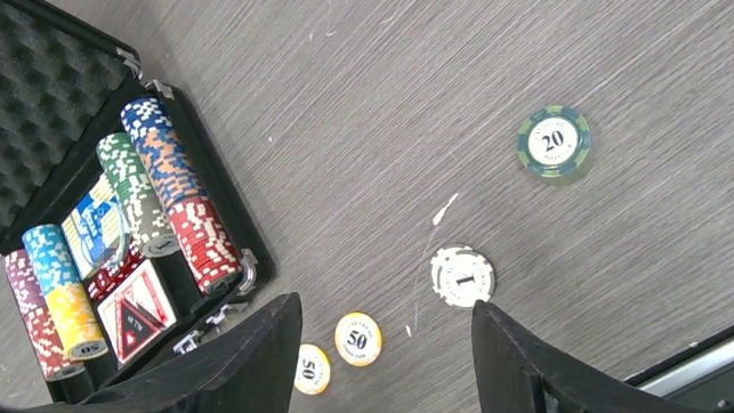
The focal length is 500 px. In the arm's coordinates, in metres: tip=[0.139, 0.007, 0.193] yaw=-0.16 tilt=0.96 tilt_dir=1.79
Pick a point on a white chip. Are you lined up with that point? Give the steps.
White chip: pixel (359, 338)
Spot straight below the gripper: (525, 281)
Error right in the picture ~ -0.121 m
Error up in the picture ~ -0.047 m
Picture right, in the arm's axes = (cos(yaw), sin(yaw)) = (cos(-0.16), sin(-0.16)) = (0.987, -0.159)
Picture up, in the arm's axes = (-sin(yaw), cos(yaw)) = (0.159, 0.987)
Move = error right * picture right + error up * picture up = -0.121 * (0.987, -0.159) + (-0.047) * (0.159, 0.987) = (-0.127, -0.027) m
Goal = tip + move = (0.139, 0.007) + (-0.127, -0.027) = (0.012, -0.020) m
Distance to move = sqrt((-0.127)**2 + (-0.027)**2) = 0.130 m
Lined up (within 0.02 m)? 0.130 >= 0.02, so no
